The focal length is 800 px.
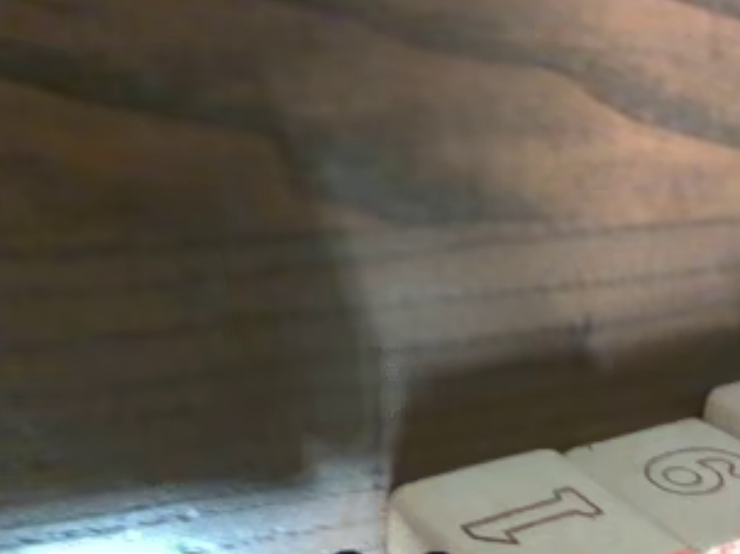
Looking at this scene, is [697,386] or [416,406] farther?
[697,386]

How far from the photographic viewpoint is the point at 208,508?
10.1 centimetres

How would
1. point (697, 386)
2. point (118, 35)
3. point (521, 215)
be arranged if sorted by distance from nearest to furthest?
point (118, 35) < point (521, 215) < point (697, 386)

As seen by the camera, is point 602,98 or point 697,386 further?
point 697,386

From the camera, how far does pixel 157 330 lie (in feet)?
0.304

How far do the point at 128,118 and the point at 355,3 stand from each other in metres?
0.029

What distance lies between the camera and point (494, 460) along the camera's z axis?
119 millimetres

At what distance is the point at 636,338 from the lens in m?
0.124

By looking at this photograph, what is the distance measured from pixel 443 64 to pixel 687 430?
0.235 feet

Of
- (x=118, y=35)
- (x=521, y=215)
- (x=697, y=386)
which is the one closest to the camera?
(x=118, y=35)

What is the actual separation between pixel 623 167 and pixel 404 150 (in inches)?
1.40

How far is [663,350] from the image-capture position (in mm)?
127

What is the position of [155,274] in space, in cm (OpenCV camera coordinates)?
(-2.4, 0.0, 9.1)

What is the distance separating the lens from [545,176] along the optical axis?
11.0cm

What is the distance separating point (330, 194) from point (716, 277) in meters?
0.069

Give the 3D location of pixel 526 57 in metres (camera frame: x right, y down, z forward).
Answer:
(0.020, -0.028, 0.104)

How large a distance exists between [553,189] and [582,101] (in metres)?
0.012

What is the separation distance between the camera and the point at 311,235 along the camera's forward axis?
97 millimetres

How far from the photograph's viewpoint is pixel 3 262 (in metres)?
0.084

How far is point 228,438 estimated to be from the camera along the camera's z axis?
0.327ft

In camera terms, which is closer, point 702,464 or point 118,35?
point 118,35

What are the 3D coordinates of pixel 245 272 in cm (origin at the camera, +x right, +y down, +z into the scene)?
(-1.5, 0.0, 9.5)
